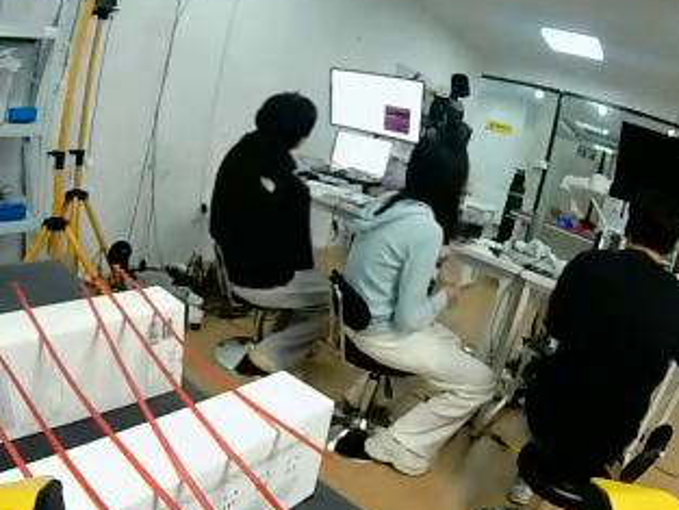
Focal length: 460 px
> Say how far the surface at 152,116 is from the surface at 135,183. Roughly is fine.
Roughly 0.4 m
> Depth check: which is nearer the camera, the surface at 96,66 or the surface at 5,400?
The surface at 5,400
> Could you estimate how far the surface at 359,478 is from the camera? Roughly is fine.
Roughly 1.5 m
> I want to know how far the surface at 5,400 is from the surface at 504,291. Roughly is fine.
Roughly 1.7 m
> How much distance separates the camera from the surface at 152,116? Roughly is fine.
Roughly 2.5 m
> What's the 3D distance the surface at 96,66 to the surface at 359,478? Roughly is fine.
Roughly 2.4 m
